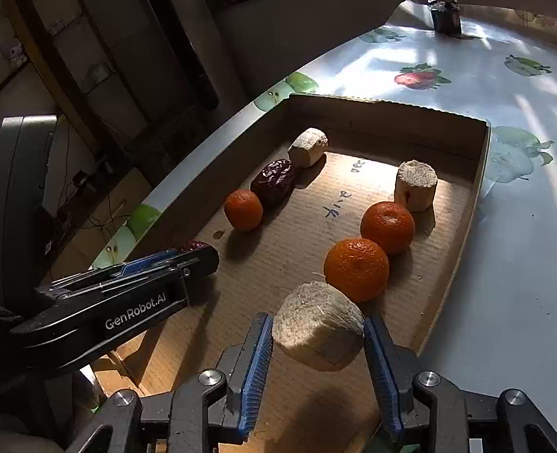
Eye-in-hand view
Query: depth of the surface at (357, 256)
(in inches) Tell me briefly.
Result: Roughly 5.8in.
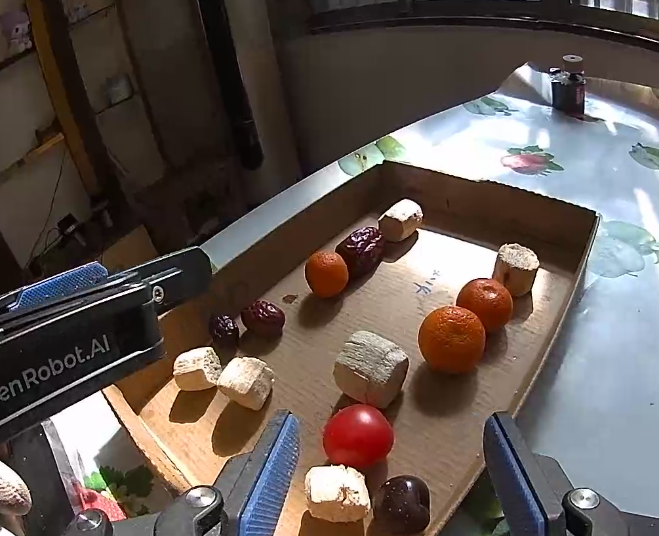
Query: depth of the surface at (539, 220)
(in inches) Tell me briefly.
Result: Roughly 10.9in.
